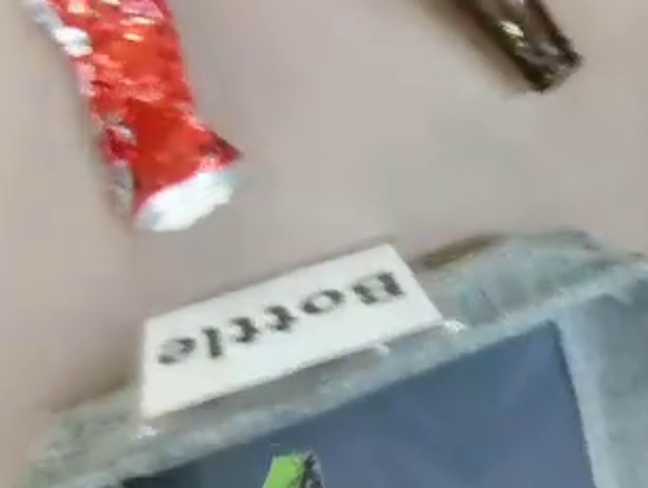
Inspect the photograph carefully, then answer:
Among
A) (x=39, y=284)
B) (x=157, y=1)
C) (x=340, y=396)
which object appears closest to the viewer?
(x=340, y=396)

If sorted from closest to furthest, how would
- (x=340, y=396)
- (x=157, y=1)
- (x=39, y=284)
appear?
(x=340, y=396), (x=157, y=1), (x=39, y=284)

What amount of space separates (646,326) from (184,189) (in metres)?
0.195

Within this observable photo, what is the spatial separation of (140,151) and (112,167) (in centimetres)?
1.8

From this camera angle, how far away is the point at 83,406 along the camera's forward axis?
11.74 inches

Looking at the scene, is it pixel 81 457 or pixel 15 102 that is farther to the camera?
pixel 15 102

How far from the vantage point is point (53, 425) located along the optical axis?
29.2cm

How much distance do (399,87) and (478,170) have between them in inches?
1.98

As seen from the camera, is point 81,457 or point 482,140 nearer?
point 81,457

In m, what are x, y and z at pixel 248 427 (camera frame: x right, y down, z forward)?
(-0.025, 0.059, 0.240)

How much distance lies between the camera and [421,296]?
27.9 cm

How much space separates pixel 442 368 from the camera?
0.330 m

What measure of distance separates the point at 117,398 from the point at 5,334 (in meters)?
0.065

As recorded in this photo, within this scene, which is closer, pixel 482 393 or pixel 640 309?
pixel 640 309

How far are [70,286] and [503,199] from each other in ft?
0.632

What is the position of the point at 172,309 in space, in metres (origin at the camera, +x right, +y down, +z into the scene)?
(-0.065, 0.028, 0.321)

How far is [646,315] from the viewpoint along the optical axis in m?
0.297

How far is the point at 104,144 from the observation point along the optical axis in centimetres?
28.8

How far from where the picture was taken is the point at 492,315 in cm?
25.7

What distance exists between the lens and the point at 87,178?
0.311 meters

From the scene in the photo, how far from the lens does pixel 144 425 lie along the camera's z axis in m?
0.249

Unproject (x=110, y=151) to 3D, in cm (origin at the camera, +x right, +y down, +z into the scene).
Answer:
(-8.2, -3.6, 28.7)

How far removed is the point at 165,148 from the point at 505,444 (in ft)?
0.658
